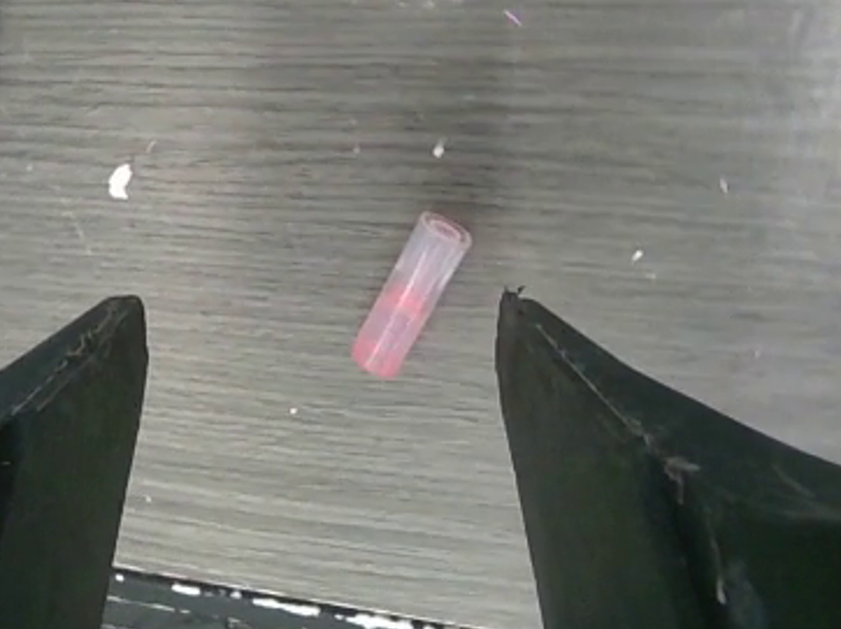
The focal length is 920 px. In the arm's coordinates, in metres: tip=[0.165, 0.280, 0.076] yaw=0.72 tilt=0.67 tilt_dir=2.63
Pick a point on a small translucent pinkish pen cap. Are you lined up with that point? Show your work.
Small translucent pinkish pen cap: pixel (435, 251)
Spot straight below the gripper: (391, 214)
Gap right in the image: about 0.010 m
Gap up in the image: about -0.008 m
Image right, in the arm's axes = (cos(yaw), sin(yaw)) = (cos(0.72), sin(0.72)) = (0.752, 0.659)
Image up, in the arm's axes = (-sin(yaw), cos(yaw)) = (-0.659, 0.752)
Move = gap right * image right + gap up * image up = 0.010 * (0.752, 0.659) + (-0.008) * (-0.659, 0.752) = (0.013, 0.001) m
Target = tip + move = (0.165, 0.280) + (0.013, 0.001) = (0.178, 0.281) m
Distance to move = sqrt(0.013^2 + 0.001^2) = 0.013 m
Lined up (within 0.02 m)? 0.013 < 0.02, so yes
